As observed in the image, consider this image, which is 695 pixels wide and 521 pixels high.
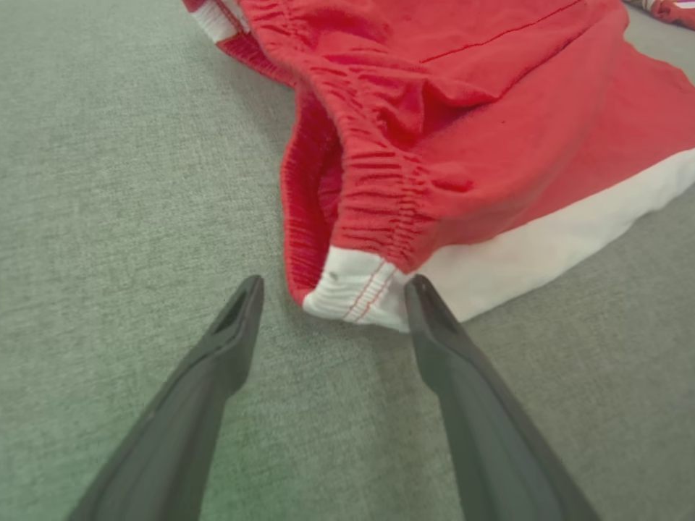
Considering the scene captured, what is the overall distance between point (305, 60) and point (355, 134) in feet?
0.134

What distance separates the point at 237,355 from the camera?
0.082 metres

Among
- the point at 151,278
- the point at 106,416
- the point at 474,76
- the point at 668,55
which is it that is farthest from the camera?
the point at 668,55

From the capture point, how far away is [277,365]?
0.334 ft

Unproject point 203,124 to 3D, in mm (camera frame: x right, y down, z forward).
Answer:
(-63, -59, 151)

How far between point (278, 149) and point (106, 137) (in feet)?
0.232

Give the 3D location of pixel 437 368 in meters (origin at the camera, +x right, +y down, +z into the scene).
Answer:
(0.021, 0.025, 0.080)

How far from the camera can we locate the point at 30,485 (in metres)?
0.076

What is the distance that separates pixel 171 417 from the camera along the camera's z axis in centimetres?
6.3

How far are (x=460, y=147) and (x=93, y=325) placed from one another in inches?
5.54

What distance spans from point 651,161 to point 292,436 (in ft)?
0.677

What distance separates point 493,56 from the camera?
0.166m

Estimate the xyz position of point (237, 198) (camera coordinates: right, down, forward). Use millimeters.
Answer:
(-41, -24, 132)

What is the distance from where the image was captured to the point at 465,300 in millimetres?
123

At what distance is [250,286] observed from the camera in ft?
0.321

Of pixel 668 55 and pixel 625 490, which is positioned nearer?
pixel 625 490

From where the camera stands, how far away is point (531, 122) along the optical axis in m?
0.146

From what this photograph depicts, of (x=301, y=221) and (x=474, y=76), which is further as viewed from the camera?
(x=474, y=76)

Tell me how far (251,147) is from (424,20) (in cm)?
11.5

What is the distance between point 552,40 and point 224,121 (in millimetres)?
168

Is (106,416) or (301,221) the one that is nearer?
(106,416)

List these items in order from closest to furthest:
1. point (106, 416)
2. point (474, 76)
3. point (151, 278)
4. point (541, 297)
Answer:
point (106, 416) → point (151, 278) → point (541, 297) → point (474, 76)

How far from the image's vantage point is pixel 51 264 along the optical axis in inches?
4.16
